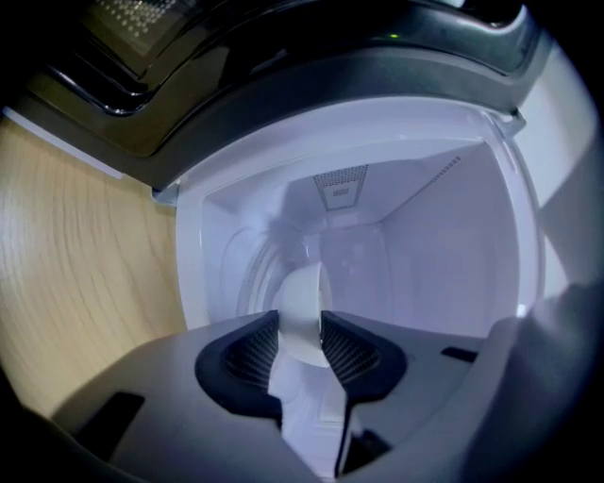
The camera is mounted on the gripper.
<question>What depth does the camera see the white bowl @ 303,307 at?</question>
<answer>About 10.8 cm from the camera.</answer>
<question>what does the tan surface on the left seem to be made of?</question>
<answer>It looks like wood or a wood-grain laminate.</answer>
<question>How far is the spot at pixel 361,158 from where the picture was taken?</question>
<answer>I'd estimate 6.8 cm.</answer>
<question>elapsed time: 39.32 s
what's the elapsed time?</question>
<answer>39.32 s</answer>
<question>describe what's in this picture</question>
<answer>A gripper with dark ribbed fingers holds a white bowl-like object in front of an open, pale appliance-like compartment, with a wood-grain surface to the left.</answer>
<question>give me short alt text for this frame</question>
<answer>Gripper holding white bowl at open compartment</answer>
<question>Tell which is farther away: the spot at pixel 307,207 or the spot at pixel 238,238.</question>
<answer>The spot at pixel 307,207, by depth.</answer>
